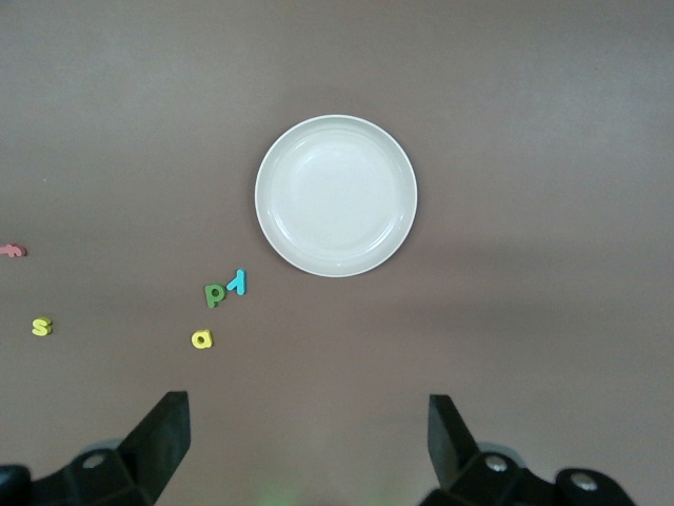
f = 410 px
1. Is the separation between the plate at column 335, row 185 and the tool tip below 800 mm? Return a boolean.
True
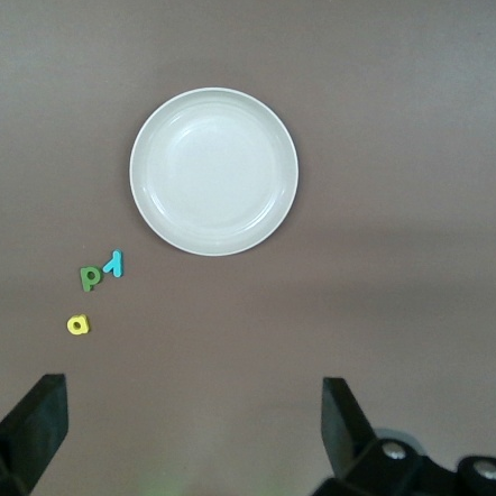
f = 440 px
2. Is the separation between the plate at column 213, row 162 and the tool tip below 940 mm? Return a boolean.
True
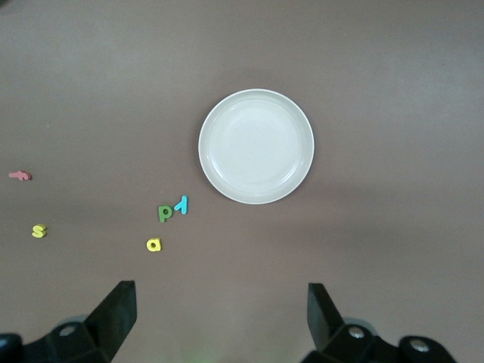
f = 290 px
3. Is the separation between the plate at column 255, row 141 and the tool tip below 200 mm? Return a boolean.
False
